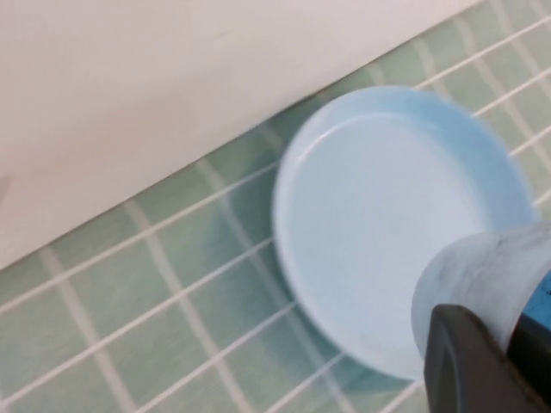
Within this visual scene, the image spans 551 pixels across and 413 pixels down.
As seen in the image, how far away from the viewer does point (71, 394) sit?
0.925 feet

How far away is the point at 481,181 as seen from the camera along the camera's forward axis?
39.4 cm

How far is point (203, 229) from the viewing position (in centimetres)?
33.0

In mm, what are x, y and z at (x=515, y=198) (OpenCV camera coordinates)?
(175, -10, 389)

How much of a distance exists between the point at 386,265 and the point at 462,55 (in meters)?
0.21

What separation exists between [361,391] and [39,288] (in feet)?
0.65

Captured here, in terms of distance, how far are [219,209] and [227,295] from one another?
2.19 inches

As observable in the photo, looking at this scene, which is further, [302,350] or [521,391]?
[302,350]

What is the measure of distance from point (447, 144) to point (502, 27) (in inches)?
6.10

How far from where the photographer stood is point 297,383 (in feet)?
1.04

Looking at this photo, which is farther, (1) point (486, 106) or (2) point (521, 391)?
(1) point (486, 106)

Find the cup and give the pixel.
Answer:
(482, 275)

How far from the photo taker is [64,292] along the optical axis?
0.30 metres

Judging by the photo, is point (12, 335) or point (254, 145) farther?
point (254, 145)

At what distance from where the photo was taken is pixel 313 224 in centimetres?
34.7

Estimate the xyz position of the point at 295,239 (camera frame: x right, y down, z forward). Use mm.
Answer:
(12, 18, 338)

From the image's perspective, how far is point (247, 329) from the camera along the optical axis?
31.8 cm

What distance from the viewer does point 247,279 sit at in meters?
0.33

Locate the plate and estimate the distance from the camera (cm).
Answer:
(387, 216), 36.9 cm
